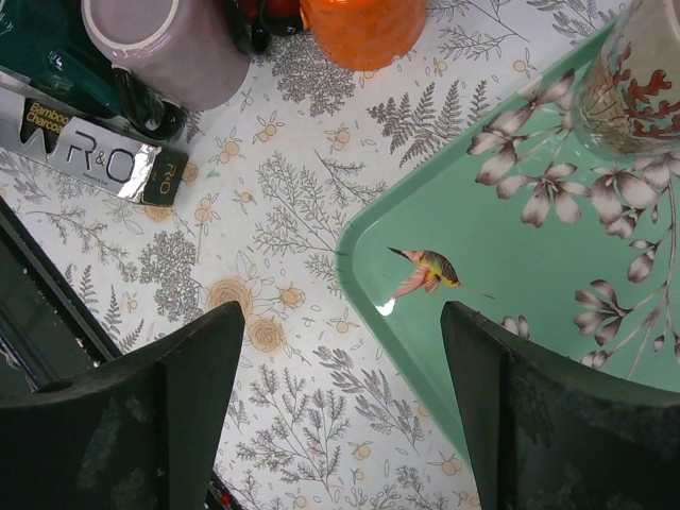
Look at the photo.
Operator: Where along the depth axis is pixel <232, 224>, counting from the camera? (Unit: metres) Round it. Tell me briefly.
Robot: Its depth is about 0.35 m.
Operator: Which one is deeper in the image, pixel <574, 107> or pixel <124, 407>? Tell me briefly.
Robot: It's pixel <574, 107>.
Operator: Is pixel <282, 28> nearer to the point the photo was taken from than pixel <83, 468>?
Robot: No
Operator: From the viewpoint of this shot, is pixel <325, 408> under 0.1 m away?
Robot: No
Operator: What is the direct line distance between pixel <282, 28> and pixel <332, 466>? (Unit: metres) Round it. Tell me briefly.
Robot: It comes to 0.35 m.
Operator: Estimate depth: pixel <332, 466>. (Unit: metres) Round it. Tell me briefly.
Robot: Estimated at 0.33 m.
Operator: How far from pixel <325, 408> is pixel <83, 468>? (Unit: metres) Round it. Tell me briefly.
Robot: They're about 0.28 m apart.
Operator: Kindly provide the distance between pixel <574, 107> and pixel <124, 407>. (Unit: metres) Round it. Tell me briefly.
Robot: About 0.32 m apart.
